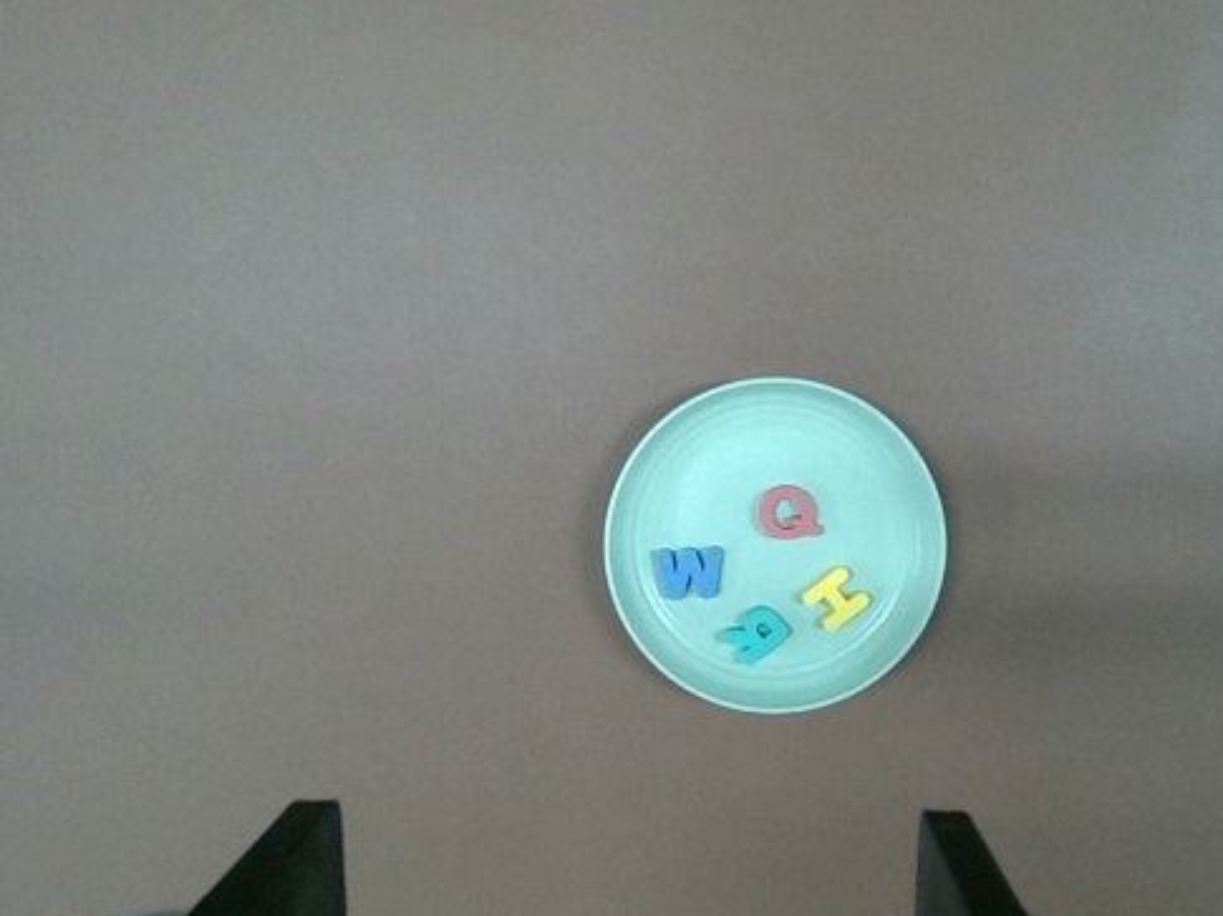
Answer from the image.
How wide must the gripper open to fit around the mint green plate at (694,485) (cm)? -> 20.2 centimetres
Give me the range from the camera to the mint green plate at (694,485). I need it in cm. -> 59.1 centimetres
